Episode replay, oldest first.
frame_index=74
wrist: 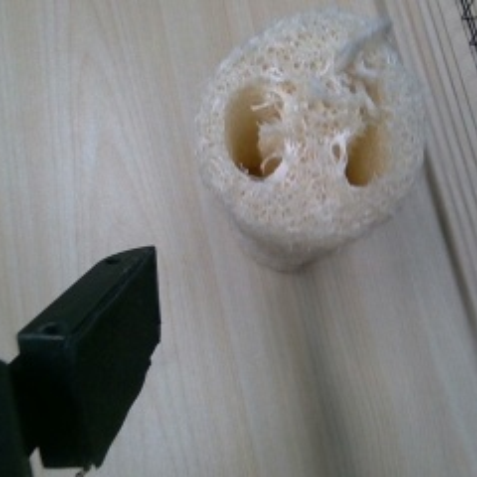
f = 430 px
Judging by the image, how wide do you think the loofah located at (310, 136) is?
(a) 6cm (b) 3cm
a
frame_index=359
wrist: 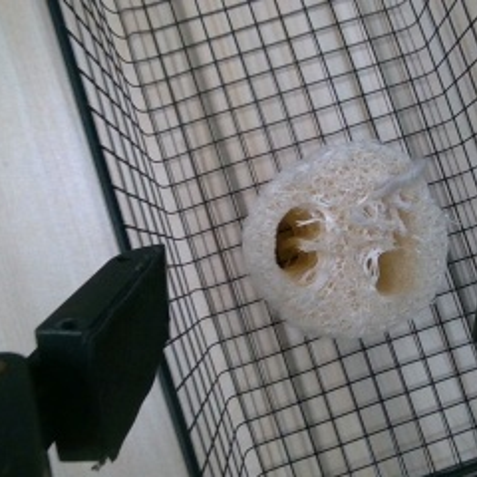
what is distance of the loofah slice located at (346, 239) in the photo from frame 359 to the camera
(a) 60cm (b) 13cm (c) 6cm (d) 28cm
b
